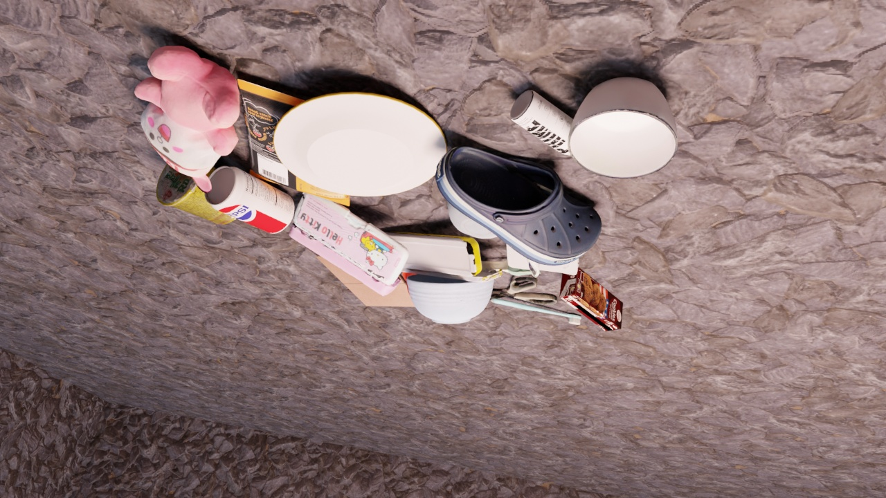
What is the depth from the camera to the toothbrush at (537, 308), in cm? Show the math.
Edge pixels: (491, 298), (580, 321)
Real size across the line of sight ~ 17.4 cm
Size in pixels = sqrt((580 - 491)**2 + (321 - 298)**2) = 92 px
Focal length ~ 640 px
Depth = focal length * real size / size in pixels = 640 * 17.4 / 92 = 121.0 cm
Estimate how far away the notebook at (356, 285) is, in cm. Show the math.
Edge pixels: (317, 258), (407, 285)
Real size across the line of sight ~ 18.6 cm
Size in pixels = sqrt((407 - 317)**2 + (285 - 258)**2) = 94 px
Depth = focal length * real size / size in pixels = 640 * 18.6 / 94 = 126.6 cm
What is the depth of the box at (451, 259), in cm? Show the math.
Edge pixels: (388, 233), (500, 275)
Real size across the line of sight ~ 19.8 cm
Size in pixels = sqrt((500 - 388)**2 + (275 - 233)**2) = 120 px
Depth = focal length * real size / size in pixels = 640 * 19.8 / 120 = 105.6 cm
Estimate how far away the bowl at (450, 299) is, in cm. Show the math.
Edge pixels: (407, 286), (492, 293)
Real size across the line of sight ~ 14.4 cm
Size in pixels = sqrt((492 - 407)**2 + (293 - 286)**2) = 85 px
Depth = focal length * real size / size in pixels = 640 * 14.4 / 85 = 108.4 cm
